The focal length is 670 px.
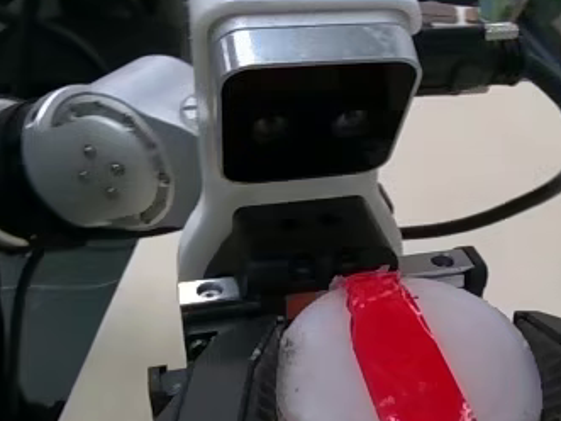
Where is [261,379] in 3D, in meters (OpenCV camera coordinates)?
(-0.002, 0.020, 0.079)

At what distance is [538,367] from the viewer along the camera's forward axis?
8.6 cm

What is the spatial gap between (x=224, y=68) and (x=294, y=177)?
0.040 metres

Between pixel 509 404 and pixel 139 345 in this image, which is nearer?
pixel 509 404

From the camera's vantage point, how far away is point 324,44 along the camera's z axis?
0.132m

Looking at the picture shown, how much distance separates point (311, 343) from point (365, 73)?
0.210 ft

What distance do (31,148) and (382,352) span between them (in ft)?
0.691

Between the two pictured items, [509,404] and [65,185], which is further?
[65,185]

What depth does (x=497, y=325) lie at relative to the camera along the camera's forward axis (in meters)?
0.089

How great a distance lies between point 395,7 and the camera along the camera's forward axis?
137mm

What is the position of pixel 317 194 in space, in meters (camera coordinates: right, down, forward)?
(0.010, -0.004, 0.169)

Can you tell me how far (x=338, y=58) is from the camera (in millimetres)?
131

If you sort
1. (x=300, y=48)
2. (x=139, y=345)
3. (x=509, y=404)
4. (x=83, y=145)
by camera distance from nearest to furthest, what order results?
1. (x=509, y=404)
2. (x=300, y=48)
3. (x=83, y=145)
4. (x=139, y=345)

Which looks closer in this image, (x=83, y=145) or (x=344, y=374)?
(x=344, y=374)

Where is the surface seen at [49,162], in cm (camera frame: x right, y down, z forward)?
(-8.6, -1.8, 26.2)

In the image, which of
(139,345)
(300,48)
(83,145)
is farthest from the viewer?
(139,345)

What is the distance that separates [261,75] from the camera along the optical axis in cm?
13.1

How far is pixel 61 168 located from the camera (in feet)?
0.856

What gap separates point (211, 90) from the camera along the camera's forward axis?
14.1 cm

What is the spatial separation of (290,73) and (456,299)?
59 mm

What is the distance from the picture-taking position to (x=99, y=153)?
0.255 metres

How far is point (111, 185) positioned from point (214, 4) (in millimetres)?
141

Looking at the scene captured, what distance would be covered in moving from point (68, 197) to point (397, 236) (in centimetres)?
14.8
